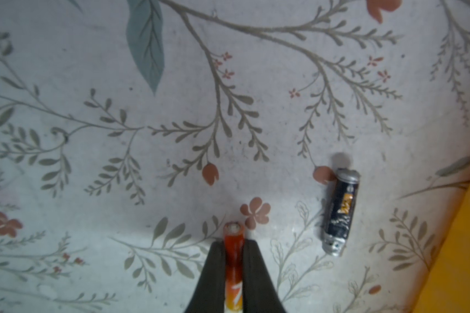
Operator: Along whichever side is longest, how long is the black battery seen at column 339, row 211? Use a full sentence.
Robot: The true length of the black battery seen at column 339, row 211, not its pixel size, is 1.7 in.
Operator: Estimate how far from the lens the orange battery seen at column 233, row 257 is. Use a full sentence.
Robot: The distance from the camera to the orange battery seen at column 233, row 257 is 3.5 in.
